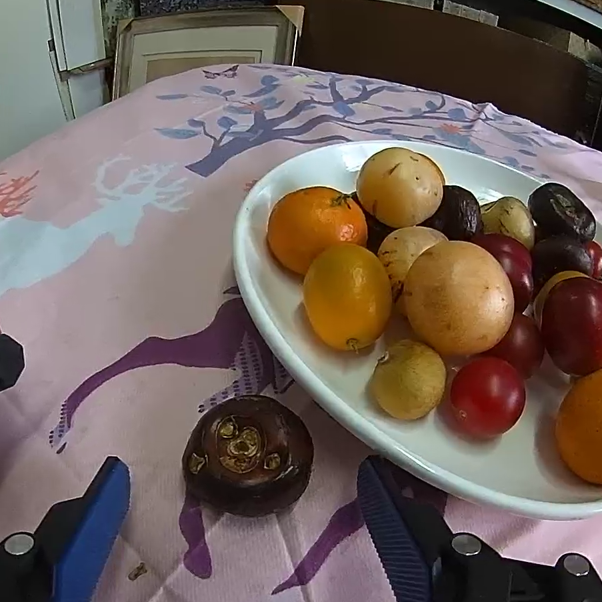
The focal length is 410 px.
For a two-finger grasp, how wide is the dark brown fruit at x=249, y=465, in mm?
Around 41 mm.
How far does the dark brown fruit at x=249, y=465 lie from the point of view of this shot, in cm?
Around 12.3 cm.
